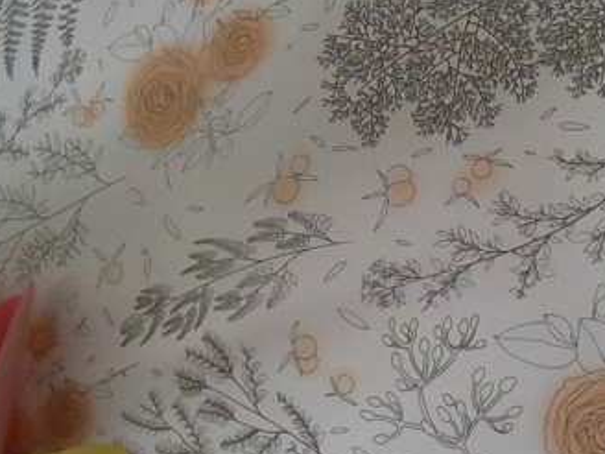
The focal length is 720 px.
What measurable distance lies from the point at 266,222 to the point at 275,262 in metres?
0.02

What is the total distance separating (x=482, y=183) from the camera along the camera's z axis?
0.24 metres

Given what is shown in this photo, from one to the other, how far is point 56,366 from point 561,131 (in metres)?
0.23

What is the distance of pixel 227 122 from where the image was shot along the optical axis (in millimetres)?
298

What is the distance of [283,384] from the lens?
26.8 cm

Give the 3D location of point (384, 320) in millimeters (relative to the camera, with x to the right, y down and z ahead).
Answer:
(29, 32, 252)

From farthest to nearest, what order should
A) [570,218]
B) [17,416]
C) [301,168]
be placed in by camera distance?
[17,416] → [301,168] → [570,218]

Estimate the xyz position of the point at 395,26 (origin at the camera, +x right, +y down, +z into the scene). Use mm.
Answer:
(35, -75, 265)

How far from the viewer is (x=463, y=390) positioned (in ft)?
0.77

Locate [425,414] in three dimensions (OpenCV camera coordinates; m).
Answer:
(0.041, 0.062, 0.240)

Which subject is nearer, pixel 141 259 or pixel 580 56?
pixel 580 56

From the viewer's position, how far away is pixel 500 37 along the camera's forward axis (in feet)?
0.80

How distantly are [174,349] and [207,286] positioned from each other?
0.03 m

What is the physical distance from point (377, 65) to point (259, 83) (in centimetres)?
5.2

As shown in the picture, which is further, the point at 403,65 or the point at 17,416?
the point at 17,416

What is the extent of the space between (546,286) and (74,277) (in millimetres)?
206

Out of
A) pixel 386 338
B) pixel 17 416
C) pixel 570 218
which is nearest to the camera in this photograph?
pixel 570 218

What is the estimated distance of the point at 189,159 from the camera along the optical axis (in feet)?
1.00

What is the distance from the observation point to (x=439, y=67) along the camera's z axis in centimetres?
25.4

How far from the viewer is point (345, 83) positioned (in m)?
0.27

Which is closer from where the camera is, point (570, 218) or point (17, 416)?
point (570, 218)

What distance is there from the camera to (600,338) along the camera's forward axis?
0.21m

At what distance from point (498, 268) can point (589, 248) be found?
30mm
